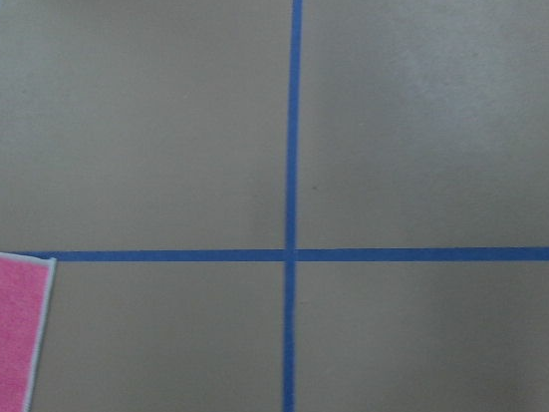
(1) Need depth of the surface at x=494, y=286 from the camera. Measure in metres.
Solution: 0.332 m
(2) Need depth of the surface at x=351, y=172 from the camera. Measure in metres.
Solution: 0.386 m
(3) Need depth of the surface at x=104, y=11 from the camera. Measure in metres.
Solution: 0.518 m
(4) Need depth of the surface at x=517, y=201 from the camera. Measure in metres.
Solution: 0.340 m
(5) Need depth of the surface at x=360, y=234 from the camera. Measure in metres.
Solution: 0.372 m
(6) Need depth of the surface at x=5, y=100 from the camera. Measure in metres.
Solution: 0.535 m
